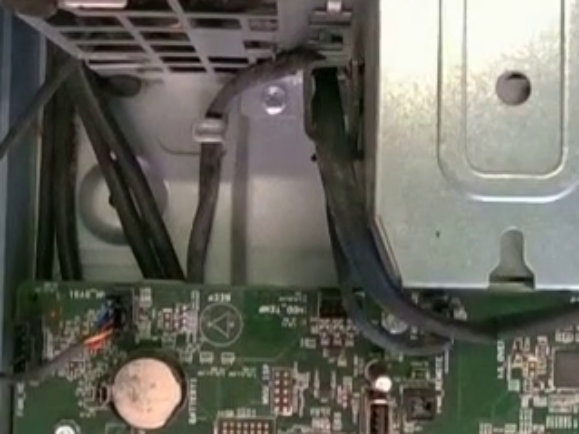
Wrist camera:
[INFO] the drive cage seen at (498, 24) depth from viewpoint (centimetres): 12.8
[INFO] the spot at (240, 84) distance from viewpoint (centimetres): 20.7
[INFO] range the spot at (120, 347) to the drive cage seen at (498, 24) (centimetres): 13.9
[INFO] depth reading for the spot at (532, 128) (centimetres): 12.8
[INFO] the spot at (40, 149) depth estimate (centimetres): 22.4
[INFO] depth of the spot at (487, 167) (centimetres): 12.8
